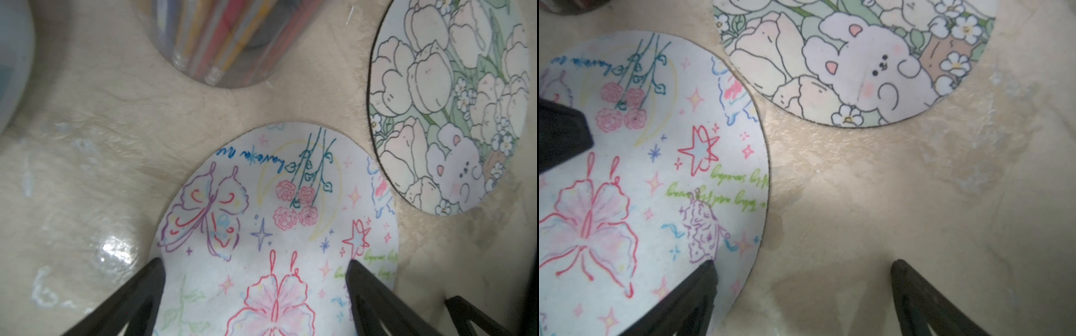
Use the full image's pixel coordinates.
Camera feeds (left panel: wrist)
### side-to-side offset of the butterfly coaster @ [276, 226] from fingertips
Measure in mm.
9mm to the right

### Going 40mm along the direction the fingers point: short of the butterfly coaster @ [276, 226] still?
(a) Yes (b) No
b

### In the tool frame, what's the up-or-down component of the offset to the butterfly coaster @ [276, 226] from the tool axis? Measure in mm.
7mm up

